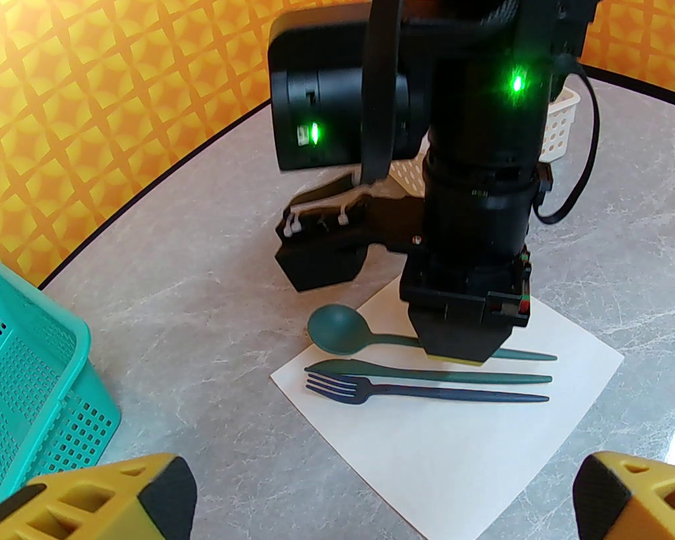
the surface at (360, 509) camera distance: 26 centimetres
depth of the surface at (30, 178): 48 centimetres
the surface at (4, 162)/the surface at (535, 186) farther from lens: the surface at (4, 162)
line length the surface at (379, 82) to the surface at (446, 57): 4 centimetres
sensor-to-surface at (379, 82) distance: 13 centimetres
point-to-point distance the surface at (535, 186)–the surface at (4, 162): 60 centimetres
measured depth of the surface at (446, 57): 15 centimetres
